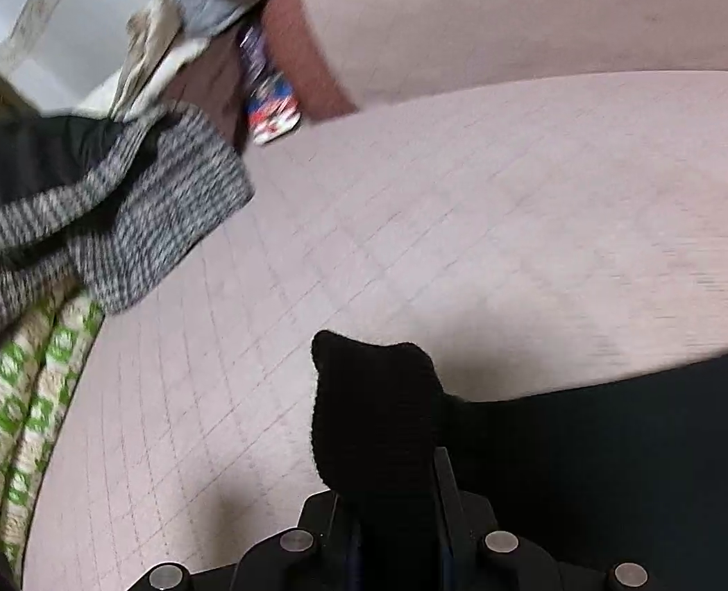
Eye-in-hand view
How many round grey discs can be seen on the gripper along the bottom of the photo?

There are four round grey discs.

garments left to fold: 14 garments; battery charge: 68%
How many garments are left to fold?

14 garments

how far apart the bed at (467, 216) and the spot at (561, 226)

6.6 cm

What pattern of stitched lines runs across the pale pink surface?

A crisscross, quilted diamond pattern

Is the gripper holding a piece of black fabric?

Yes, black fabric is held between the gripper's jaws.

